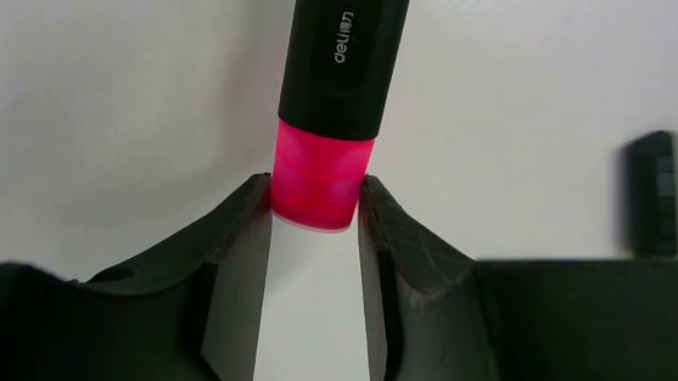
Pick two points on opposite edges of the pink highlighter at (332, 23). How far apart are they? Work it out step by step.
Physical size ≈ 2.6 cm
Edge pixels: (293, 16), (400, 37)
Apparent size = √((400 − 293)² + (37 − 16)²) = 109 px
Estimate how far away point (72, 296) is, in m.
0.042
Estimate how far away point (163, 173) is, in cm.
17.2
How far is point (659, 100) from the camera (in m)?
0.208
